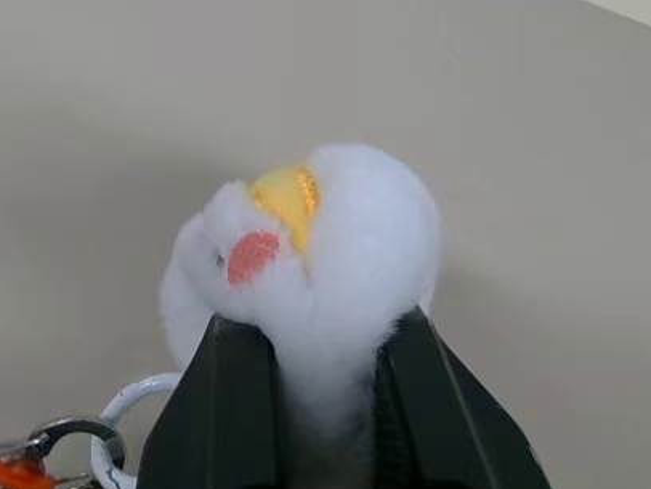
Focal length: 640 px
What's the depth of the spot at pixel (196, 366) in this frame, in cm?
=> 6.8 cm.
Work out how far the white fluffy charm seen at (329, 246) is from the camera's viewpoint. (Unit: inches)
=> 2.9 in.
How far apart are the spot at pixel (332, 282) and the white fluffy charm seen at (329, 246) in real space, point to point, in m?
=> 0.005 m.
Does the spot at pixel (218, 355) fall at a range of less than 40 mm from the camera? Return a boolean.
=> False
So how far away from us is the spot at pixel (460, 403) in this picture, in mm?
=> 66 mm.
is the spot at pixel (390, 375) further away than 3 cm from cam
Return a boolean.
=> True
